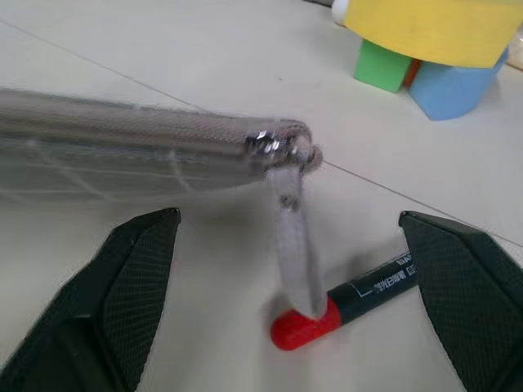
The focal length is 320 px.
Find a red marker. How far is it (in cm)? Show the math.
Pixel: (348, 309)
Edges: (336, 287), (352, 319)
Size in the image = sqrt((352 - 336)^2 + (319 - 287)^2) = 36 px
Real size: about 1.7 cm
Distance = focal length * real size / size in the image = 320 * 1.7 / 36 = 15.1 cm
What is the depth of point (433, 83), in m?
0.299
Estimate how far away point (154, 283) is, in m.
0.078
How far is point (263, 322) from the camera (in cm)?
16.0
